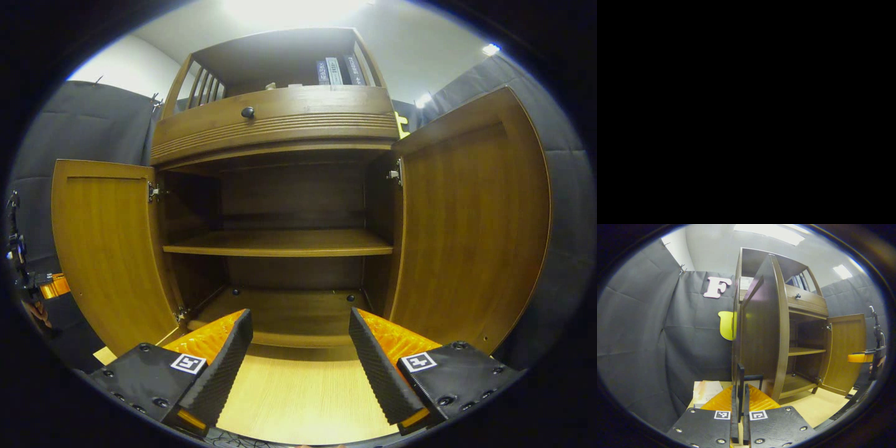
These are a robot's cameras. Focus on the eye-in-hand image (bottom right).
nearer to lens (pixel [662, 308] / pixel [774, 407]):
pixel [774, 407]
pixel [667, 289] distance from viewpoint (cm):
25.2
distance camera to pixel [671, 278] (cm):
25.7
